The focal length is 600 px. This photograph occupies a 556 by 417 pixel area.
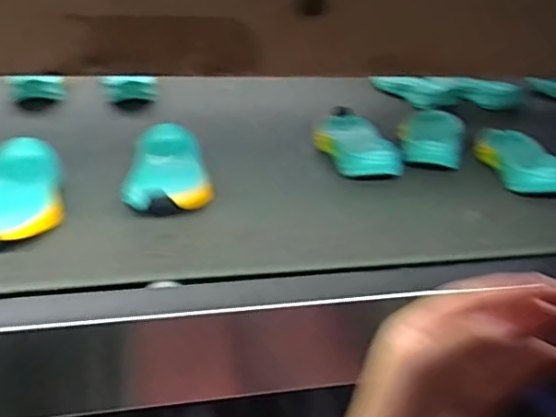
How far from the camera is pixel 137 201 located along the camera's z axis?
0.618 meters

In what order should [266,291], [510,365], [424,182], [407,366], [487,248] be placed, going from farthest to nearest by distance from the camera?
[424,182]
[487,248]
[266,291]
[510,365]
[407,366]

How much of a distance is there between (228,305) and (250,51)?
0.849 ft

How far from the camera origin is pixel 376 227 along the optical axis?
75.5 centimetres

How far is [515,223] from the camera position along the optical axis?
69.3 cm

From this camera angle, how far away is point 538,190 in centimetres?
72.8

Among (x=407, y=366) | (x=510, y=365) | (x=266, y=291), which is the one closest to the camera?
(x=407, y=366)

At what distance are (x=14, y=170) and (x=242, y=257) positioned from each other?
0.289 meters

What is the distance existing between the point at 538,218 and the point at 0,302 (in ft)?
1.857

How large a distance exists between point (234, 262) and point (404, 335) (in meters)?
0.288

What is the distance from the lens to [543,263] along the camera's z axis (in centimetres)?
61.0

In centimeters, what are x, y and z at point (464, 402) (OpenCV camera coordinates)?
(9.9, 10.3, 31.5)

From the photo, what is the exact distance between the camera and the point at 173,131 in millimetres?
775

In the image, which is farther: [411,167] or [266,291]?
[411,167]

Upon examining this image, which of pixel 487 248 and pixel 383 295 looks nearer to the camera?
pixel 383 295

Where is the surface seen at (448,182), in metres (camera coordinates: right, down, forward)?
(0.210, -0.032, 0.737)

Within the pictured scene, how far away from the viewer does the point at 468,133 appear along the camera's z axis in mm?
897

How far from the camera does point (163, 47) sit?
289mm

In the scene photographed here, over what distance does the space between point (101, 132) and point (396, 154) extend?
0.448 meters

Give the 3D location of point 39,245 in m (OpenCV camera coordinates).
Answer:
(-0.222, 0.035, 0.569)

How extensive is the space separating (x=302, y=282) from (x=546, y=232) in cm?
33.0

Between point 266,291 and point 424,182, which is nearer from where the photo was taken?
point 266,291

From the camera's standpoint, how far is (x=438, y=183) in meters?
0.735
